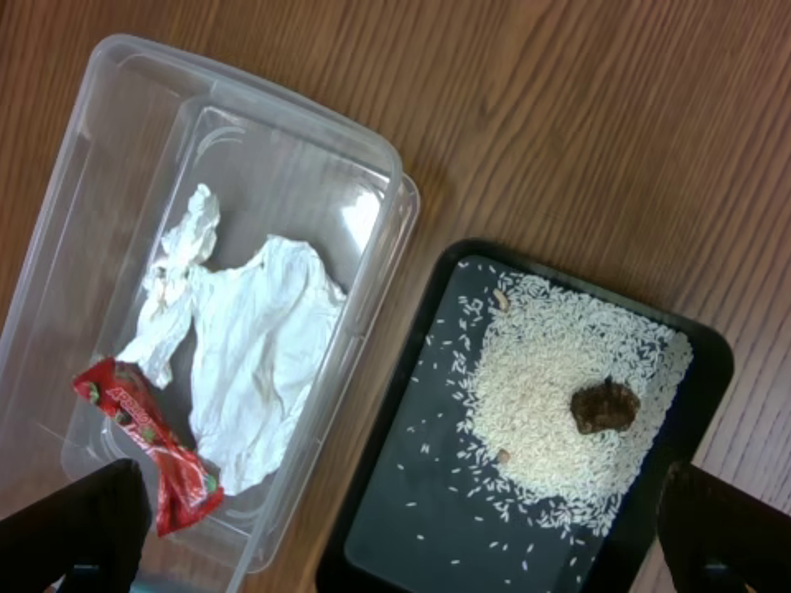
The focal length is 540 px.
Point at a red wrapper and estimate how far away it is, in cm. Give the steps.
Location: (142, 437)
Edges: (102, 359), (196, 522)
Span in pixels = √((196 - 102)² + (522 - 359)²) = 188 px
Actual span ≈ 13.6 cm
Distance = focal length × actual span / span in pixels = 540 × 13.6 / 188 = 39.1 cm
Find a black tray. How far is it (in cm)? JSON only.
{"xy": [422, 511], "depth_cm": 39.3}
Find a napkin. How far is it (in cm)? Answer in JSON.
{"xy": [249, 356], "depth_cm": 38.5}
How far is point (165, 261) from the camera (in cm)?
38.8
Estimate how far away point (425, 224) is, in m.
0.379
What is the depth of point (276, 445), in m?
0.387
